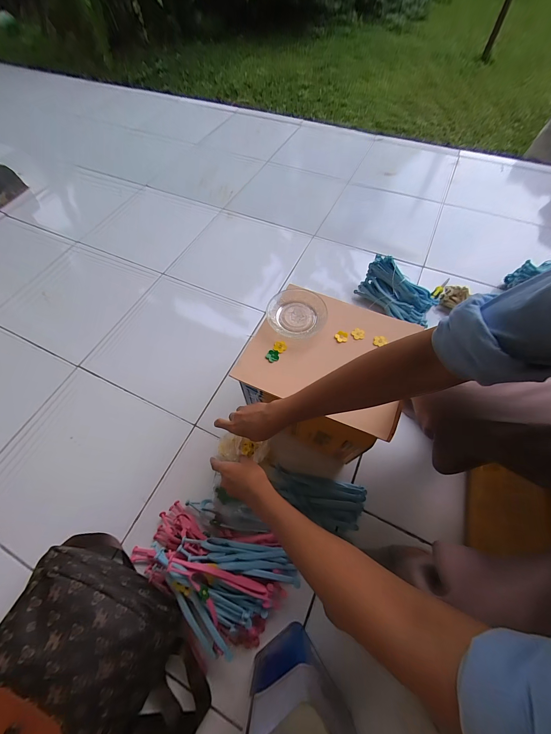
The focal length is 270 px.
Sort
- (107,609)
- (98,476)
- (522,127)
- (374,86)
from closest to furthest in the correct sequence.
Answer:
(107,609) < (98,476) < (522,127) < (374,86)

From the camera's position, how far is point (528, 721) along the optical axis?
0.432 feet

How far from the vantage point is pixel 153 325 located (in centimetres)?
84.0

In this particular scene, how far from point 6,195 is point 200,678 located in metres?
1.639

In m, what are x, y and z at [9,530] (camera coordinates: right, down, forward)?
(-0.565, 0.347, 0.574)

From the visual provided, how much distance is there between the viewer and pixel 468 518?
1.838 feet

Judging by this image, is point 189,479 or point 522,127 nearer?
point 189,479

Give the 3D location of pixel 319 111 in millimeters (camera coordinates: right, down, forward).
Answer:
(314, -1830, 1940)

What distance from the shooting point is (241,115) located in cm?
131.7

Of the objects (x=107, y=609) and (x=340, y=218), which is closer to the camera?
(x=107, y=609)

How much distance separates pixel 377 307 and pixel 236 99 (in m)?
2.329

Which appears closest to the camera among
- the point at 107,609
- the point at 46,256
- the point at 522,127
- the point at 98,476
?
the point at 107,609

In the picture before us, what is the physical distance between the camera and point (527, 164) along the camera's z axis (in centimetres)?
112.0

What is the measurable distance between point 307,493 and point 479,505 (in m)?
0.334

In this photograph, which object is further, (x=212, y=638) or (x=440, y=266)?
(x=440, y=266)

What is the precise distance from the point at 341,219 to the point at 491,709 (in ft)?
4.477

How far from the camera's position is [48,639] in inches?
15.25

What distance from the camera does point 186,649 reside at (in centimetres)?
47.0

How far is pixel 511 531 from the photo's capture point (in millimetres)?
437

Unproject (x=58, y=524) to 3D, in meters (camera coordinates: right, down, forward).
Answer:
(-0.474, 0.344, 0.591)

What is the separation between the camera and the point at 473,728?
0.145 m

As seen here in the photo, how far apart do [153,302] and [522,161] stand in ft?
5.182

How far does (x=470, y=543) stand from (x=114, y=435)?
84.2 cm
